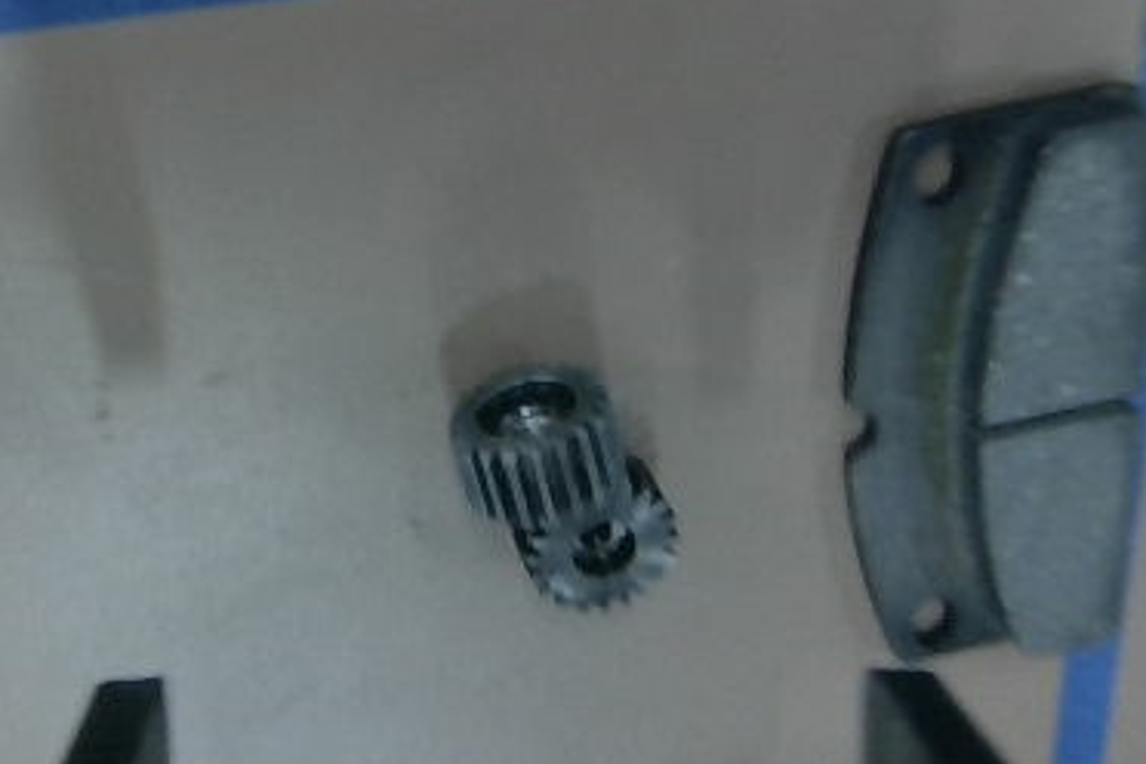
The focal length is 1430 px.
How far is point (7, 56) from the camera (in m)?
0.164
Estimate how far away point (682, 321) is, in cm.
19.4
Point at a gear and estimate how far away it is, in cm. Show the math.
Location: (599, 559)
Edges: (541, 586), (668, 505)
Apparent span = √((668 - 541)² + (586 - 505)²) = 151 px
Physical span ≈ 2.1 cm
Distance from the camera = focal length × physical span / apparent span = 1430 × 2.1 / 151 = 19.9 cm
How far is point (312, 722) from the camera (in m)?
0.208
